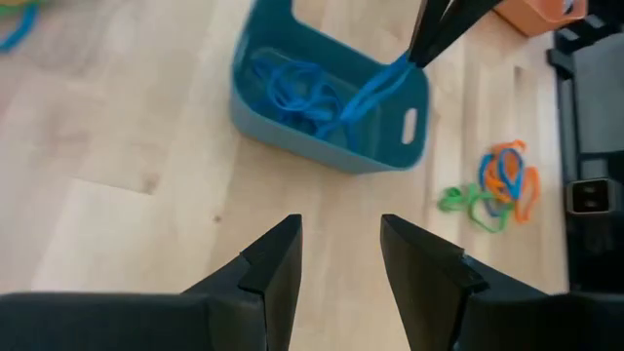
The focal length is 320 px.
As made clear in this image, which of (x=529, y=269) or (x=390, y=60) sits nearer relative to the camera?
(x=390, y=60)

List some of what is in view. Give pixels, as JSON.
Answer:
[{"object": "thin blue rubber band", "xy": [375, 87]}]

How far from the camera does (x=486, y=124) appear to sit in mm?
378

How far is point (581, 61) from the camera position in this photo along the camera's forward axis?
2.328 meters

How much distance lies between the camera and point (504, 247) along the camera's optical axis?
0.348 m

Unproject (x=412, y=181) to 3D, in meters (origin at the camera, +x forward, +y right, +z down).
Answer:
(0.313, 0.097, 0.003)

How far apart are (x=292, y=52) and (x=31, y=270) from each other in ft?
0.775

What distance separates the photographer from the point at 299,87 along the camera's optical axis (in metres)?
0.276

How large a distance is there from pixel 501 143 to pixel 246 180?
0.312m

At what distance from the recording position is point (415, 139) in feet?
0.837

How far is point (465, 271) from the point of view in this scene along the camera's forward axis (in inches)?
2.61

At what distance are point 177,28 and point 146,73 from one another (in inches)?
1.84

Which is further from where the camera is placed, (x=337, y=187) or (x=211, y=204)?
(x=337, y=187)

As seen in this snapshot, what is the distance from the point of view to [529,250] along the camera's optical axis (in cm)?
36.4

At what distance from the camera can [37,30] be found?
0.207m

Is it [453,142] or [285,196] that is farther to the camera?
[453,142]

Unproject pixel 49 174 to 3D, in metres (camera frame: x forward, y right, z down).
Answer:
(0.194, -0.165, -0.003)

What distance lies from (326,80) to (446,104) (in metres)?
0.154
